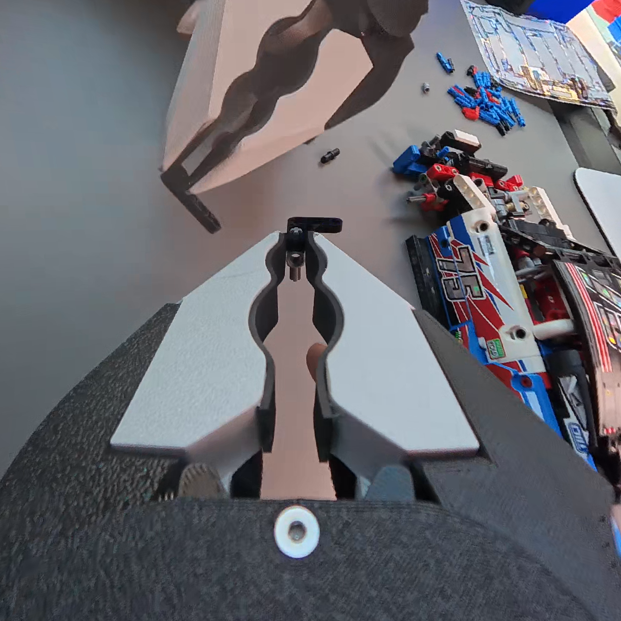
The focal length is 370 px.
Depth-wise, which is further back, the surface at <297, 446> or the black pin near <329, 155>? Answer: The black pin near <329, 155>
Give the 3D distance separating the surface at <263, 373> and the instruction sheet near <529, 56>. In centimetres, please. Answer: 56.6 centimetres
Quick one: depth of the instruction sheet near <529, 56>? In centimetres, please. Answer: 44.1 centimetres
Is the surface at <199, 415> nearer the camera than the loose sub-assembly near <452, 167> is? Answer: Yes
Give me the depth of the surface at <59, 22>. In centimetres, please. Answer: 18.3 centimetres
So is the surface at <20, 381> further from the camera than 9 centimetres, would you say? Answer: Yes
